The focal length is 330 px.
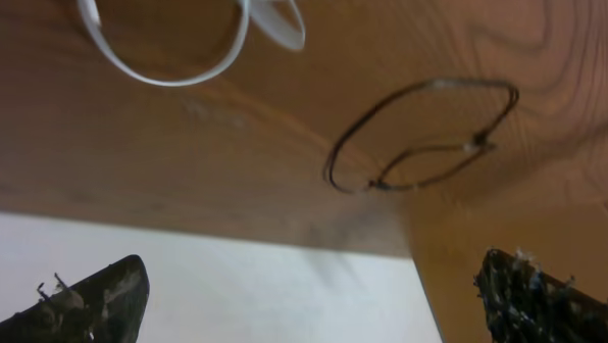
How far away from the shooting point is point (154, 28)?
24.1cm

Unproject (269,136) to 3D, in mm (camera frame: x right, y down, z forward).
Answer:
(-40, -41, 385)

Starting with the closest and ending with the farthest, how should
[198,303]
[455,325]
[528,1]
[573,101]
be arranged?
[528,1] < [573,101] < [198,303] < [455,325]

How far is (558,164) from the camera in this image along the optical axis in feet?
2.12

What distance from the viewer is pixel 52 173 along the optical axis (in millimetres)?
371

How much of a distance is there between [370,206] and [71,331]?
60.5 cm

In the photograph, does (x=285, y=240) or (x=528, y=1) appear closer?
(x=528, y=1)

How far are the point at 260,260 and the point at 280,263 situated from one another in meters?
0.06

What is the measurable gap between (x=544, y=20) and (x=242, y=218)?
0.49 metres

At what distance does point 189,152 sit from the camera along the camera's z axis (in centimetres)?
38.3

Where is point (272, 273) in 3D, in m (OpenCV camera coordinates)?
(-0.066, 0.215, 0.707)

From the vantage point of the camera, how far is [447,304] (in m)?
1.13

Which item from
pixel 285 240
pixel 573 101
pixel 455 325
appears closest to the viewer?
pixel 573 101

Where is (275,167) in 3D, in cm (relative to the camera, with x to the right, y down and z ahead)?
(-3.8, -0.5, 44.9)

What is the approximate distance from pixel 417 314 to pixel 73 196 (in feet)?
3.32

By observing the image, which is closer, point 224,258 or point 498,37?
point 498,37

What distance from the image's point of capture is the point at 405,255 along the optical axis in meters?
1.10

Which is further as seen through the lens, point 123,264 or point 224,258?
point 224,258

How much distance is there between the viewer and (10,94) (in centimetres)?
26.9

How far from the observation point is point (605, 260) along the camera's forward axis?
0.92m

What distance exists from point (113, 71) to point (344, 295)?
29.20 inches

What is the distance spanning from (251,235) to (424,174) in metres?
0.35

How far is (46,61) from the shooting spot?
0.25 metres
